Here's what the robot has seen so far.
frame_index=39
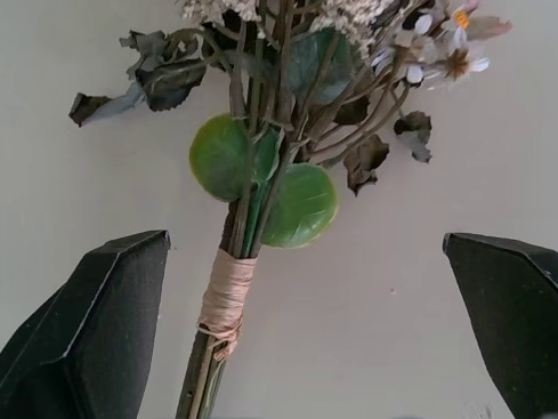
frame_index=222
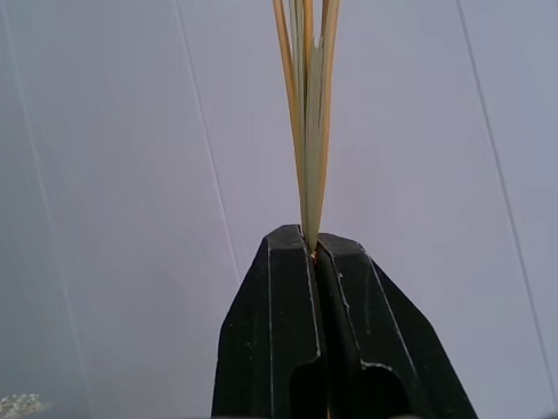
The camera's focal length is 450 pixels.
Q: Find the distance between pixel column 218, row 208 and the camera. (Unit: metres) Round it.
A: 0.70 meters
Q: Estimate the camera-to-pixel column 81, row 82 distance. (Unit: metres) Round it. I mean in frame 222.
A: 0.77 meters
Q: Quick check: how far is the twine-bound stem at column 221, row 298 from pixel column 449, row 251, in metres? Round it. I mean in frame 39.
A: 0.07 meters
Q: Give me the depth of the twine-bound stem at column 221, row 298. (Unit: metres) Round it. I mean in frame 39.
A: 0.15 meters
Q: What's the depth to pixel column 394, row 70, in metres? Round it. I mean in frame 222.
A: 0.59 meters
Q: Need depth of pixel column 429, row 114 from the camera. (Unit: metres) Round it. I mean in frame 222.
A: 0.58 meters
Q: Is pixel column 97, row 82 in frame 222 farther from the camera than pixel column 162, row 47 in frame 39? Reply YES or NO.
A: YES
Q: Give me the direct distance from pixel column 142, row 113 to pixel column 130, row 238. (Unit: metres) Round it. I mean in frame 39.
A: 0.10 meters
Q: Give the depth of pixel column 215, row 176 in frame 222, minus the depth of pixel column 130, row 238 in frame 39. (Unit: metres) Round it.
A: 0.59 meters
